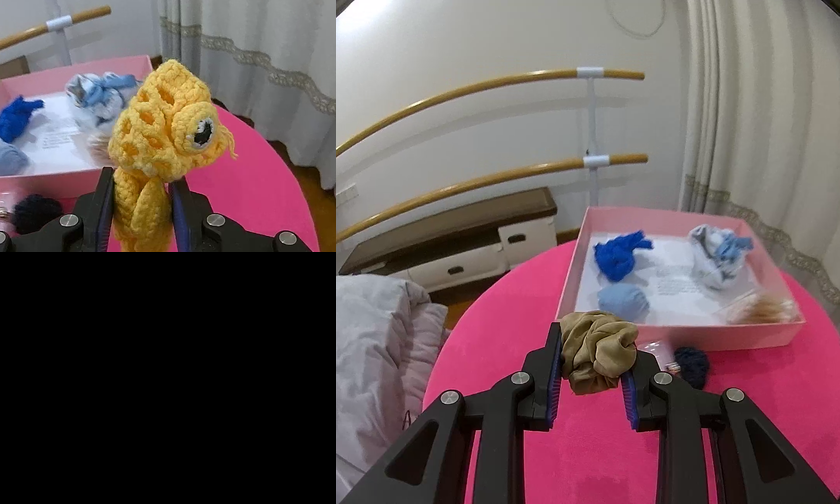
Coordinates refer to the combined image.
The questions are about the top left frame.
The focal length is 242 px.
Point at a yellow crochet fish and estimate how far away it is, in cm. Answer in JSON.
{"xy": [166, 132], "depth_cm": 9.2}
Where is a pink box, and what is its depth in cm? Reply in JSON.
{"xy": [18, 185], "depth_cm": 21.1}
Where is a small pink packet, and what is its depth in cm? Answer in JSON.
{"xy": [2, 208], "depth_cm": 18.5}
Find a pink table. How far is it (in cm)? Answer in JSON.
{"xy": [281, 201], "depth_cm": 20.0}
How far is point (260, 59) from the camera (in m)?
0.94
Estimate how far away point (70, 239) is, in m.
0.07
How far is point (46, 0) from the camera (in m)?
1.15
